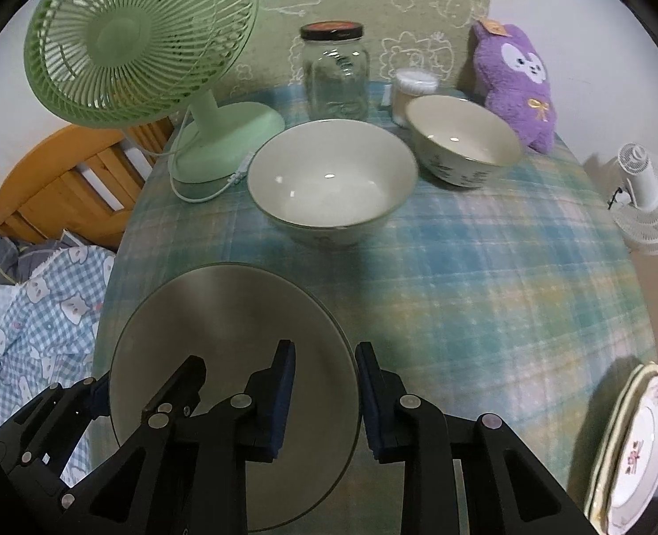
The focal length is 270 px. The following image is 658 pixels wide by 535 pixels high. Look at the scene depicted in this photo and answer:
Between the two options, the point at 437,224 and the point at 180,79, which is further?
the point at 437,224

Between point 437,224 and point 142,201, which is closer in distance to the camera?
point 437,224

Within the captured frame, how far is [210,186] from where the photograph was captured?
0.291m

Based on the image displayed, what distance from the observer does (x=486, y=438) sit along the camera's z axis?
0.054 metres

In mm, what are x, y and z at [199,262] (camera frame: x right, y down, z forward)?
(-125, -6, 242)

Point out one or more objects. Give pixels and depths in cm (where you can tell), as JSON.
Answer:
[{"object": "glass jar", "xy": [337, 71]}, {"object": "purple plush toy", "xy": [516, 80]}, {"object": "small bowl", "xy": [463, 142], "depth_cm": 26.3}, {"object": "big bowl", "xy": [330, 181], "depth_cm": 23.9}, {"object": "table", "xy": [481, 288], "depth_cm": 21.2}, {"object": "green fan", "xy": [140, 49]}]

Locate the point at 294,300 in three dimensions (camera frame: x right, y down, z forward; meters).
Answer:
(-0.015, 0.015, 0.119)

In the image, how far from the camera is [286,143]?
0.217 metres

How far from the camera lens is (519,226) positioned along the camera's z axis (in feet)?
0.791

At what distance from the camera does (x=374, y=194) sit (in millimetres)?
236

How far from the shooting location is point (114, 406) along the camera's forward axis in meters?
0.091

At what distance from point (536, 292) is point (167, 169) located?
47.4cm

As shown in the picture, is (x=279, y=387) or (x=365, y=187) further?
(x=365, y=187)

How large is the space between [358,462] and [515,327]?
0.168 m

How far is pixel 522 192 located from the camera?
0.264 m

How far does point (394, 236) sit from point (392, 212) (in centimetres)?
7.6

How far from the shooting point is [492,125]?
0.766 feet

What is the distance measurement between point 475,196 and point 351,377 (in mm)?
253
